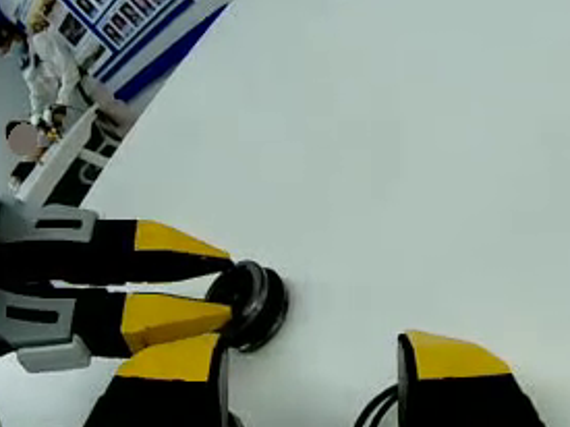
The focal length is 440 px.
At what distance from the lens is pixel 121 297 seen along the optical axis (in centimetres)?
17.8

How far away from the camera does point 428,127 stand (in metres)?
0.209

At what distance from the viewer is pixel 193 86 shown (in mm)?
630

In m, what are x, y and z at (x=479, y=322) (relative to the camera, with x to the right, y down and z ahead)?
(0.063, 0.038, 0.132)

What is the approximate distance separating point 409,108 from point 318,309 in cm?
11.9

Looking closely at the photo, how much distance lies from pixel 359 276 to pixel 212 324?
0.215ft

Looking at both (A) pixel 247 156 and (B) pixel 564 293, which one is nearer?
(B) pixel 564 293

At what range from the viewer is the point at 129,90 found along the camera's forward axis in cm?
383.1

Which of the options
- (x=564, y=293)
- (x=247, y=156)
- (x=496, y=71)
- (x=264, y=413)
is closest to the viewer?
(x=564, y=293)

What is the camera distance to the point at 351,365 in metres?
0.158

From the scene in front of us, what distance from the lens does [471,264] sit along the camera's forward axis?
0.483ft

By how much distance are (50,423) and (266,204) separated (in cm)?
25.6

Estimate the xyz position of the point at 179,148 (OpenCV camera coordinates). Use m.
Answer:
(-0.117, -0.070, 0.472)

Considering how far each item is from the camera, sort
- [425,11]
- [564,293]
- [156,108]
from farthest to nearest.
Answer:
[156,108]
[425,11]
[564,293]

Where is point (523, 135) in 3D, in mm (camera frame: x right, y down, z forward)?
(98, -29, 160)

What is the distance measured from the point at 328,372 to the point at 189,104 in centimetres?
47.5

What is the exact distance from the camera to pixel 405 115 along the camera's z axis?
226 millimetres

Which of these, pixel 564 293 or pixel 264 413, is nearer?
pixel 564 293

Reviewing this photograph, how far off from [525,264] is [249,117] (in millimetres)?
298

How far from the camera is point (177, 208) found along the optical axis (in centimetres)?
36.7

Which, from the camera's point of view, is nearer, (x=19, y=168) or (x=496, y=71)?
(x=496, y=71)

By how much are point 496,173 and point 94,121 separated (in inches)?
87.96

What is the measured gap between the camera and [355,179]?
22.6 cm
